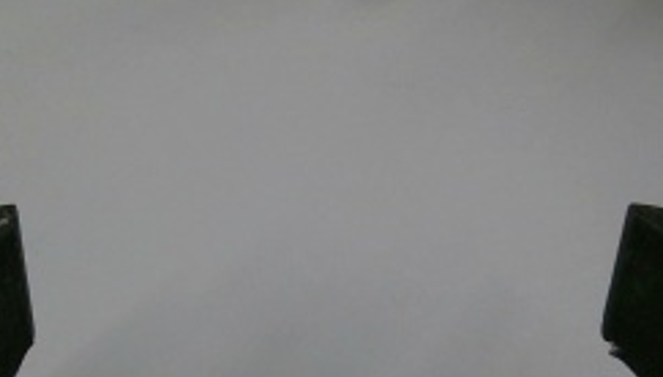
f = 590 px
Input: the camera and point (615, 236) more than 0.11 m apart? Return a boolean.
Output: true
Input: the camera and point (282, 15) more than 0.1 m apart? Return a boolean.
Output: true
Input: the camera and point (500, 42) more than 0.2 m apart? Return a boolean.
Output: true
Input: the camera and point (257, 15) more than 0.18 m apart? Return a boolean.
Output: true
